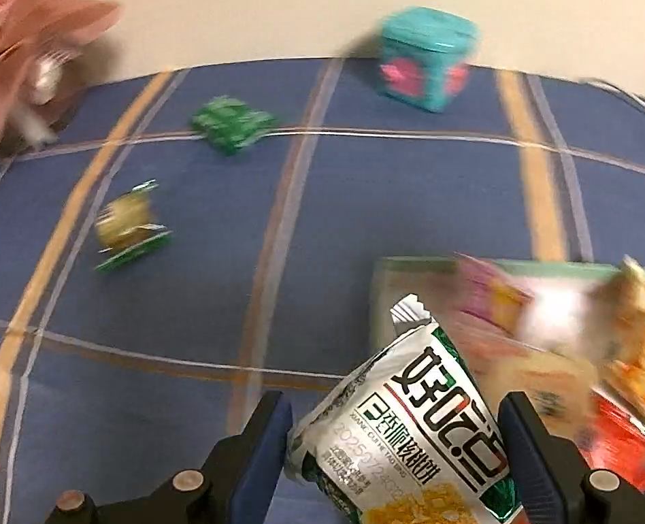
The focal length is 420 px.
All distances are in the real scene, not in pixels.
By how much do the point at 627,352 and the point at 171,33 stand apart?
0.60 metres

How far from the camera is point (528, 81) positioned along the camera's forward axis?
426 mm

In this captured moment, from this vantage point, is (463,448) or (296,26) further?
(296,26)

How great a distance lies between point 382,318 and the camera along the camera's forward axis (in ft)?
0.87

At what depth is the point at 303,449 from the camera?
104mm

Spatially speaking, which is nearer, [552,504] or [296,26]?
[552,504]

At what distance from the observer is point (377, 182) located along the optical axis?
341 mm

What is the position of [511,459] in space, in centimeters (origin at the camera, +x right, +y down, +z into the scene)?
(4.8, 5.2, 9.2)

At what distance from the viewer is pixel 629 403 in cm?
19.0

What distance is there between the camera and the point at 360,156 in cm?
36.1

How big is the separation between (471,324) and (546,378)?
0.188ft

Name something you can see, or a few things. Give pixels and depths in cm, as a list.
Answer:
- white-green snack bag (417,458): 9.8 cm

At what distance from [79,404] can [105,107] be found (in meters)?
0.40

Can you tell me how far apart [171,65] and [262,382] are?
0.46 metres

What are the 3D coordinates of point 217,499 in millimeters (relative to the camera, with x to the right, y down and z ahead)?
(-22, 46, 71)

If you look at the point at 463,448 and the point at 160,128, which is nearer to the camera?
the point at 463,448

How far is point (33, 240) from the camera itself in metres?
0.36

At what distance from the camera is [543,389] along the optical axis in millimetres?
164
